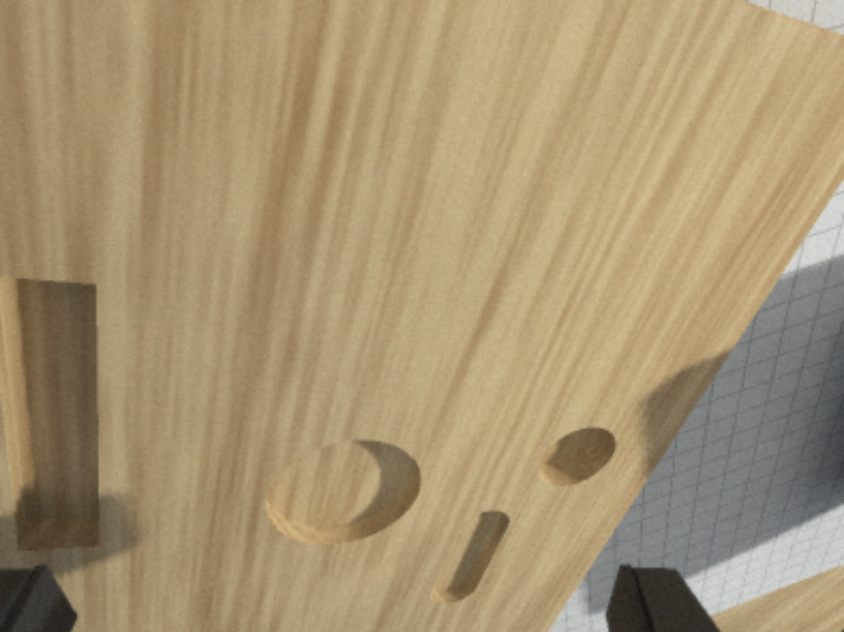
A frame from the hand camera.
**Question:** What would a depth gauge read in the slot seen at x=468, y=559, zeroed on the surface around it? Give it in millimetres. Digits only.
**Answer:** 4

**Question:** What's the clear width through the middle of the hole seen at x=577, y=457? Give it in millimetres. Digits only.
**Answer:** 20

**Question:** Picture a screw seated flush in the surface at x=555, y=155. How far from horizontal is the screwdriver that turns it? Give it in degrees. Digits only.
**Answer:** 90

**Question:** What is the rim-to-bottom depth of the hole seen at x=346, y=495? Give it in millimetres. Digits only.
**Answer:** 5

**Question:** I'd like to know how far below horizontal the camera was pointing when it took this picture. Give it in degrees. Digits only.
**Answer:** 51

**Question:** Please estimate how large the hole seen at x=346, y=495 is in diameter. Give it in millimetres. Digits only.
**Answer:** 33

